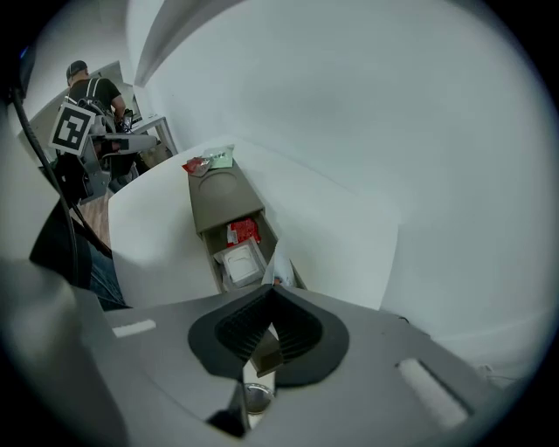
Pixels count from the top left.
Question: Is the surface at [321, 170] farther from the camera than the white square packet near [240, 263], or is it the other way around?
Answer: The surface at [321, 170] is farther.

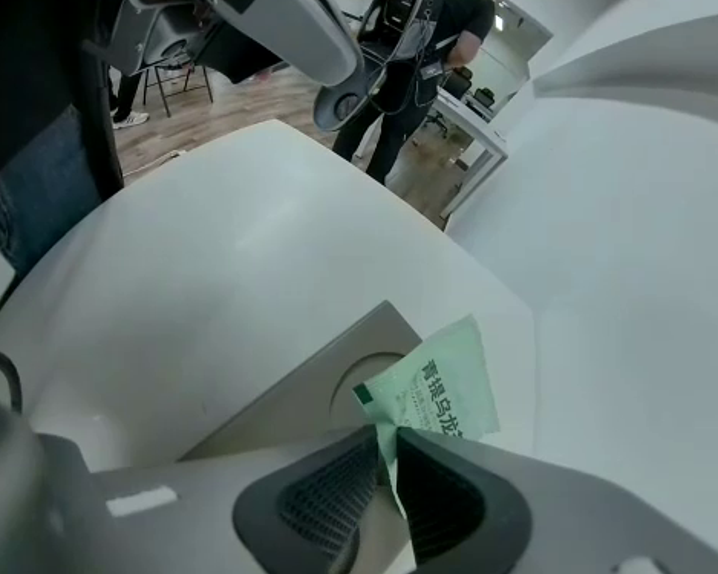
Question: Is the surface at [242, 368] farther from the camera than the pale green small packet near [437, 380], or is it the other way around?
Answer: The surface at [242, 368] is farther.

